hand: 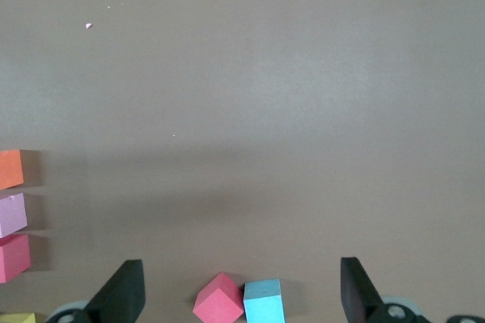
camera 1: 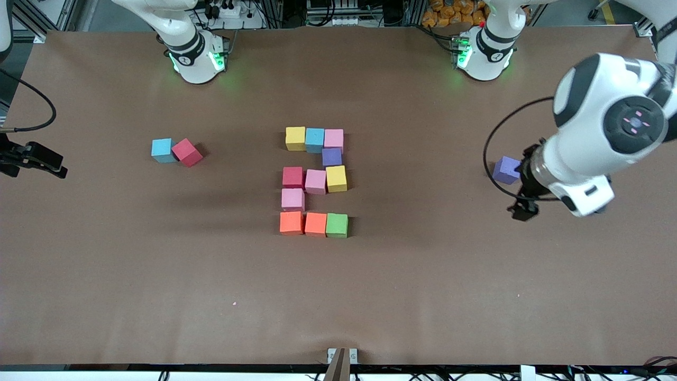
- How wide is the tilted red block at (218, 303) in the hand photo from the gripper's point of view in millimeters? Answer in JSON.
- {"answer_mm": 79}
